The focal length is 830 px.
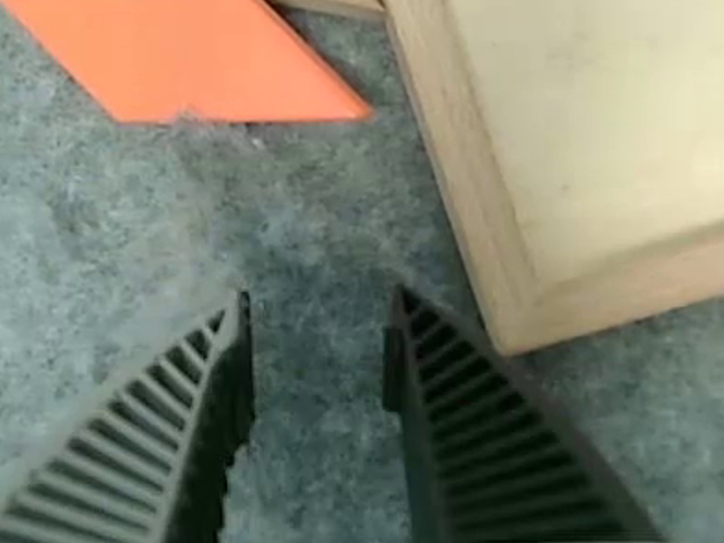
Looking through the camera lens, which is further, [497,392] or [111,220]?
[111,220]

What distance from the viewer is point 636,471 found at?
5.51 inches

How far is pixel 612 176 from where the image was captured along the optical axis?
14.3cm

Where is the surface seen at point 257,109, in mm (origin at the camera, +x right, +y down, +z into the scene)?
(-18, -29, 146)

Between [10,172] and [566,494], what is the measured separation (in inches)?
4.35

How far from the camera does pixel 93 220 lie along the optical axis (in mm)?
146

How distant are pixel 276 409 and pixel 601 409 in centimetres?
5.4

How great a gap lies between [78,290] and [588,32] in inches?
3.94

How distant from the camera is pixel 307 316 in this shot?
0.471ft

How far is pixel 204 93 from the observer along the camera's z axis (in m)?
0.14

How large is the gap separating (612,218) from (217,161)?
6.9 cm

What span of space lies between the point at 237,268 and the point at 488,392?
5.5 centimetres

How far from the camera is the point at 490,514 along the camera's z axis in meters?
0.09

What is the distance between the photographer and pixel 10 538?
8.5 centimetres

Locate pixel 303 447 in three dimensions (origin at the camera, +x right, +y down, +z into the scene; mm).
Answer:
(-10, 29, 140)

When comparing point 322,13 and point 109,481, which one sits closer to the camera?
point 109,481

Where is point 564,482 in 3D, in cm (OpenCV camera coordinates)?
(2.2, 2.3, 9.2)

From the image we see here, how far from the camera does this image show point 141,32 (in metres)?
0.14

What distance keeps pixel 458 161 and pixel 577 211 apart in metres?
0.02

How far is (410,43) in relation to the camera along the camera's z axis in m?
0.14

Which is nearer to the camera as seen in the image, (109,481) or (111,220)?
(109,481)
